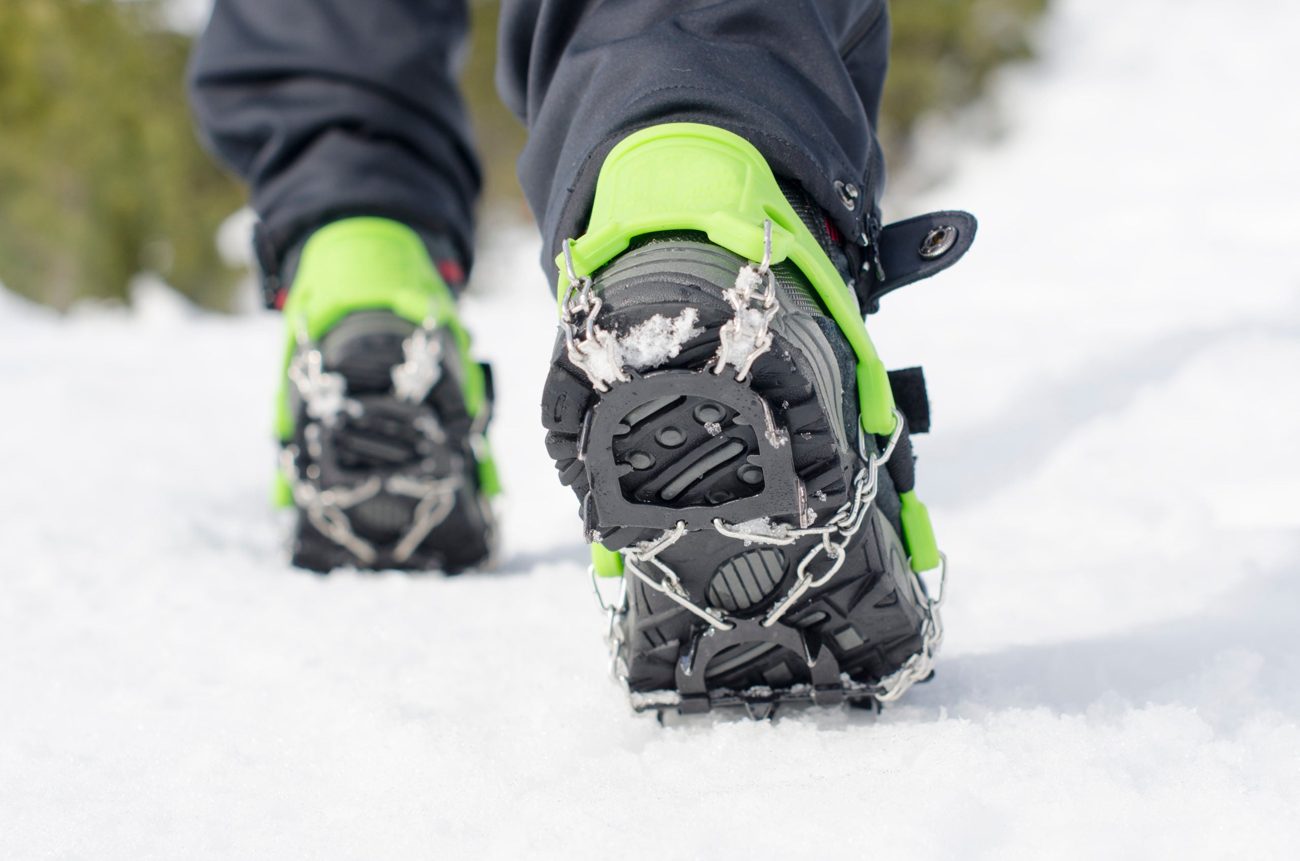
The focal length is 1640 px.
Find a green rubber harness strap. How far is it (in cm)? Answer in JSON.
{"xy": [735, 224], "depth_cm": 53.6}
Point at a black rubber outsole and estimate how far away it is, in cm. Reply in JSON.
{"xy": [734, 483], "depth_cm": 54.2}
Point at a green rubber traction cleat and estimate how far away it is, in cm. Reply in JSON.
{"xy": [735, 441], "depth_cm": 53.2}
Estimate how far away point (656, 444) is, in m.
0.53
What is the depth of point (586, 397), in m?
0.53
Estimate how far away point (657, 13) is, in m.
0.62
